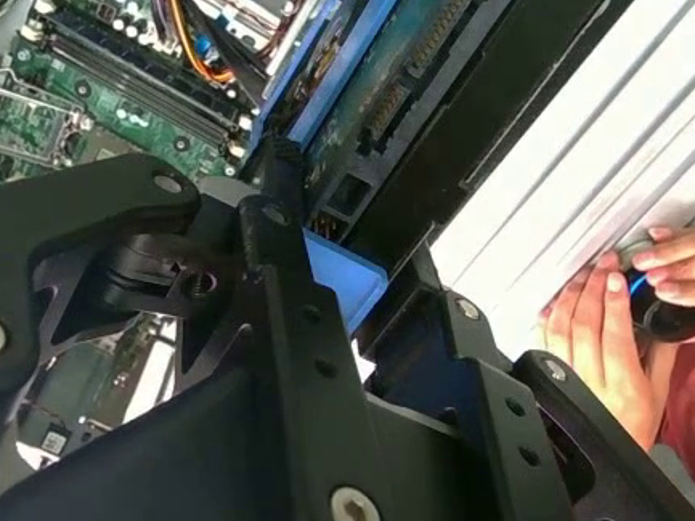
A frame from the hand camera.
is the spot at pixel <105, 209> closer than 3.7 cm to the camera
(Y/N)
N
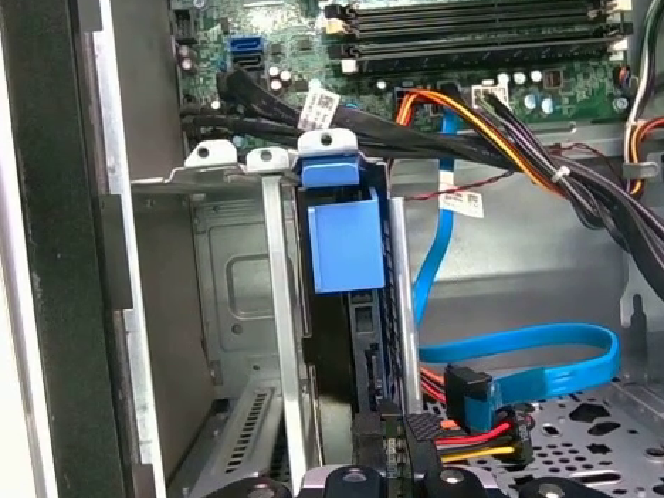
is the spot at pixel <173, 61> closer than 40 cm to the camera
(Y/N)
Y
